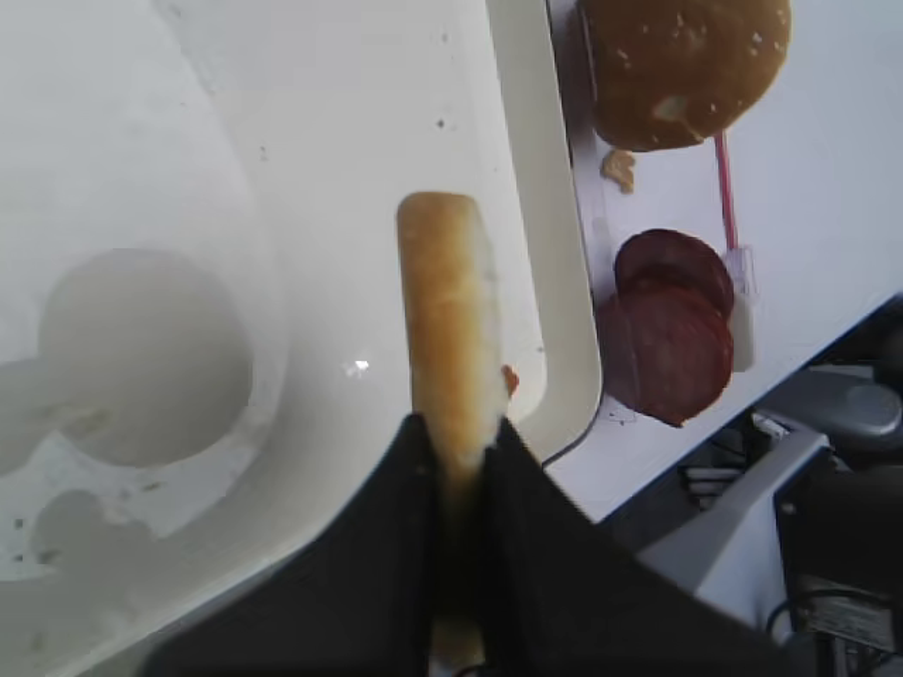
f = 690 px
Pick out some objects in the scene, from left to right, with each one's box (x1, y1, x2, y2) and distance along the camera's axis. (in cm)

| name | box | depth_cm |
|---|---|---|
| white tray | [0, 0, 601, 676] | 20.8 |
| brown bread bun | [581, 0, 792, 151] | 27.0 |
| red salami slice | [598, 283, 734, 427] | 29.6 |
| brown crumb | [601, 150, 636, 195] | 34.8 |
| red salami slice | [615, 230, 735, 317] | 32.3 |
| red stick | [715, 133, 739, 251] | 42.7 |

